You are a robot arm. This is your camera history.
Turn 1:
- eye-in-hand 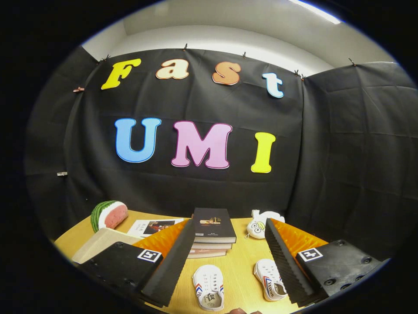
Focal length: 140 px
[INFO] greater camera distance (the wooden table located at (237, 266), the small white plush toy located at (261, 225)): The small white plush toy
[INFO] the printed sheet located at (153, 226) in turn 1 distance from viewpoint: 52.6 cm
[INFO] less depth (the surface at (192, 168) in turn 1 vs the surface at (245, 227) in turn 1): The surface at (245, 227) in turn 1
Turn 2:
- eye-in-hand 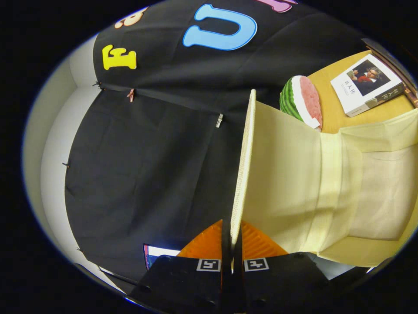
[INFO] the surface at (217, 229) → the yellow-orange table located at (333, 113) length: 51.4 cm
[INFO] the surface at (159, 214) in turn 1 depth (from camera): 83.8 cm
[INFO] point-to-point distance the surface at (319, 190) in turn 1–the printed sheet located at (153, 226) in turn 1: 105.4 cm
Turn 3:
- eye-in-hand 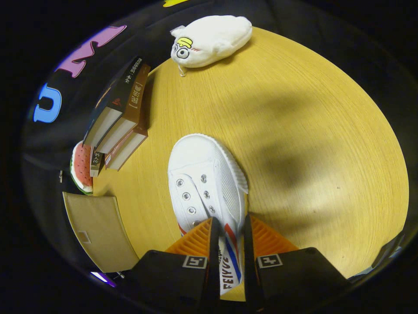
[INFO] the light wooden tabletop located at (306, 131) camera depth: 12.7 cm
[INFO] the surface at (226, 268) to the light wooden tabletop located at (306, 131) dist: 19.8 cm
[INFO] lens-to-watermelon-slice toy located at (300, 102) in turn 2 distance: 34.9 cm
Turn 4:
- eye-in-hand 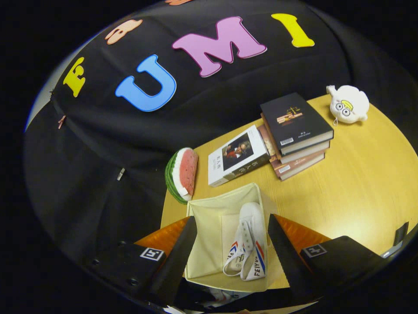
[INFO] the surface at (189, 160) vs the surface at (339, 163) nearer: The surface at (339, 163)
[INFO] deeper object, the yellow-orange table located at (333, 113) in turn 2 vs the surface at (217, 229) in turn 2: The yellow-orange table located at (333, 113) in turn 2
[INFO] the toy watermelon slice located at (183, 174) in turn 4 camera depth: 59.2 cm
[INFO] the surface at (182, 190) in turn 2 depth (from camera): 84.6 cm
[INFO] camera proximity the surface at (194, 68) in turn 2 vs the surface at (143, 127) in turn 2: The surface at (194, 68) in turn 2
